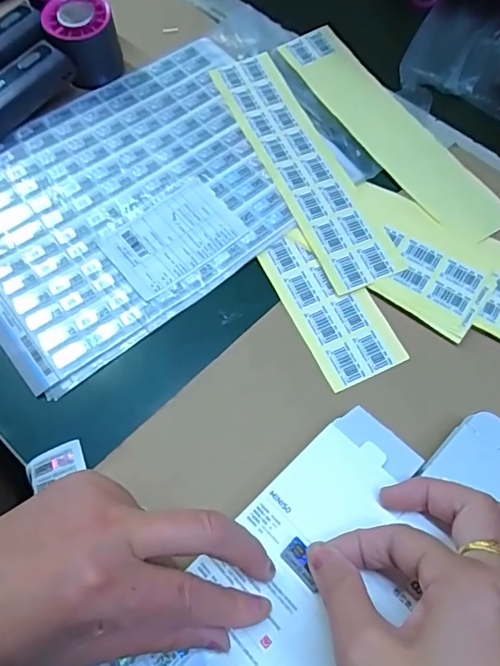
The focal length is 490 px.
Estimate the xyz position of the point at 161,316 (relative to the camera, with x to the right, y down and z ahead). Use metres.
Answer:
(-0.064, -0.012, 0.360)

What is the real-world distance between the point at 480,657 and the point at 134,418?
230mm

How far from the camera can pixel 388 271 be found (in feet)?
1.22

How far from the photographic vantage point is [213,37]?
490mm

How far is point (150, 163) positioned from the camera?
422 millimetres

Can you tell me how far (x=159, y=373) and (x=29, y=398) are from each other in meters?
0.09

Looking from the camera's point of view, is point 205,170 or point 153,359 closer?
point 153,359

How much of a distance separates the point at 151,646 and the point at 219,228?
28.3 centimetres

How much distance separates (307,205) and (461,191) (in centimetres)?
13.6

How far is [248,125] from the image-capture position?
0.43 meters

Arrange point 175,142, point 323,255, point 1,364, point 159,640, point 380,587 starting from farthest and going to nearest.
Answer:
point 175,142 > point 323,255 > point 1,364 > point 380,587 > point 159,640

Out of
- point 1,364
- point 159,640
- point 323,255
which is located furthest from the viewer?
point 323,255

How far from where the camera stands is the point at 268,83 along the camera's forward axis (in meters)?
0.46

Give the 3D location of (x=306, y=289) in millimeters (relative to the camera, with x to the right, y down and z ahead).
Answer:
(42, -33, 370)

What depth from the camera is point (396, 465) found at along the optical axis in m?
0.29

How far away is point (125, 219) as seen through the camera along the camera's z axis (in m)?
0.40

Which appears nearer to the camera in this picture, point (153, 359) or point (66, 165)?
point (153, 359)

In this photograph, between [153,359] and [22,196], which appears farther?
[22,196]

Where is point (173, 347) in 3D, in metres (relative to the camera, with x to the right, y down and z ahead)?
(-0.055, 0.010, 0.353)

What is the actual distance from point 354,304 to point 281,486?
14.8cm

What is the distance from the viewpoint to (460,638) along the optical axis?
0.18m

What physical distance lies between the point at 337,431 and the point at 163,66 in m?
0.38

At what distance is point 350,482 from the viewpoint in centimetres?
28.5
